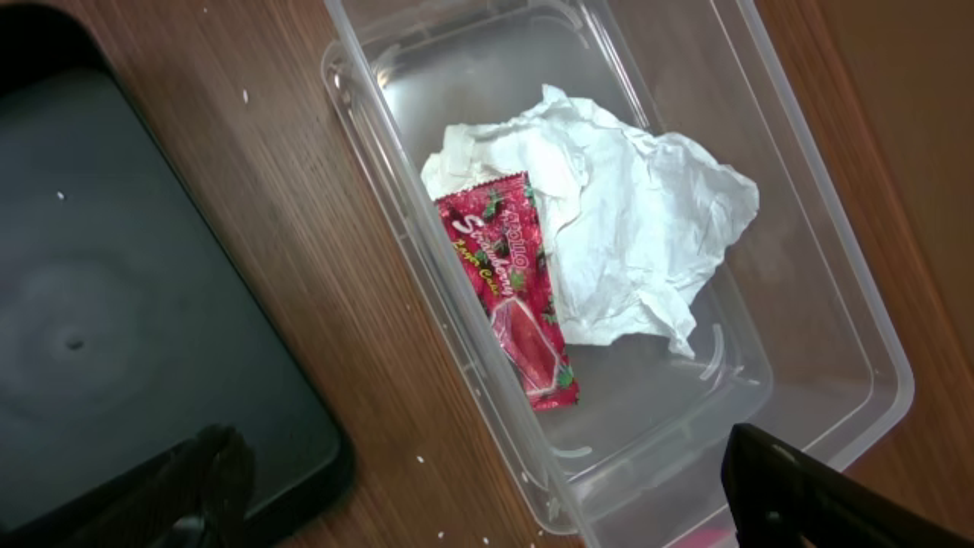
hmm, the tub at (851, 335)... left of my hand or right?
right

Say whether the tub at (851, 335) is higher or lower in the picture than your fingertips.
higher

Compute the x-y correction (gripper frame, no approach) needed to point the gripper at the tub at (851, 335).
19.2 centimeters right; 6.9 centimeters down

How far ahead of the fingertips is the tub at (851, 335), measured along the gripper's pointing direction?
14.7 centimeters

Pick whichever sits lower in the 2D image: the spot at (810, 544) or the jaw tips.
the spot at (810, 544)

